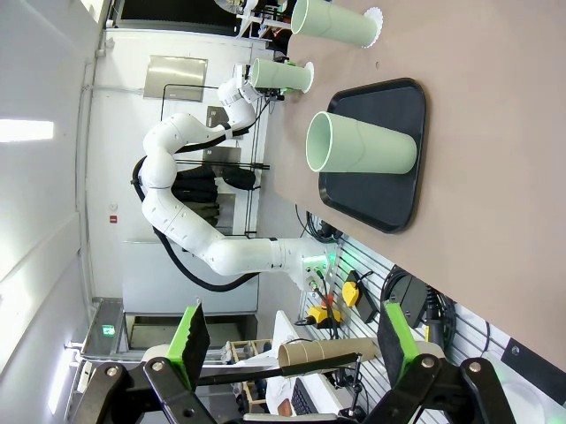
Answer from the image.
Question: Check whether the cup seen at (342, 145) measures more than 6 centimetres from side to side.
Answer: yep

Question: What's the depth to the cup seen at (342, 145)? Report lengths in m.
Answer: 0.415 metres

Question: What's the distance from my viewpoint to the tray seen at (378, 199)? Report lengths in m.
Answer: 0.574 metres

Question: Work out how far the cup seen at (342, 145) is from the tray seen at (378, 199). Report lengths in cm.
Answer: 19.4 centimetres

